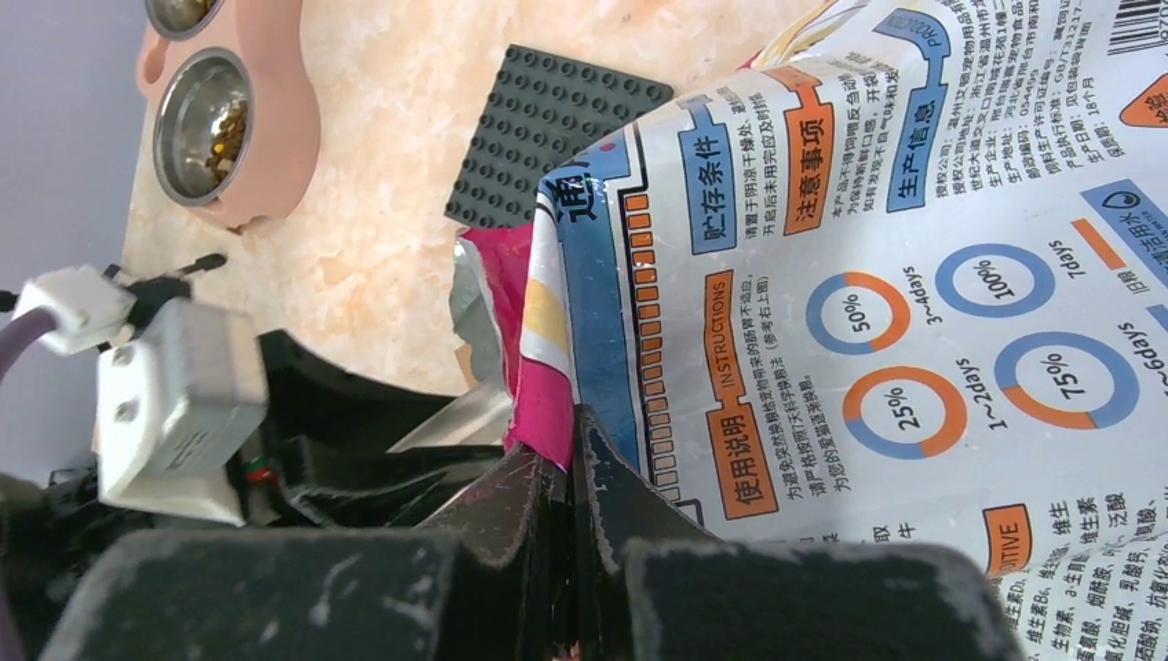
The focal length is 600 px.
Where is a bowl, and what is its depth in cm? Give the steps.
Location: (208, 90)
Edge pixels: (186, 206), (220, 48)
Size in the image = sqrt((220 - 186)^2 + (206 - 48)^2) = 162 px
True size ≈ 13.3 cm
Depth = focal length * true size / size in the image = 600 * 13.3 / 162 = 49.3 cm
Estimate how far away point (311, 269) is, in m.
0.50
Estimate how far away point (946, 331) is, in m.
0.19
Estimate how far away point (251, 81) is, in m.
0.47
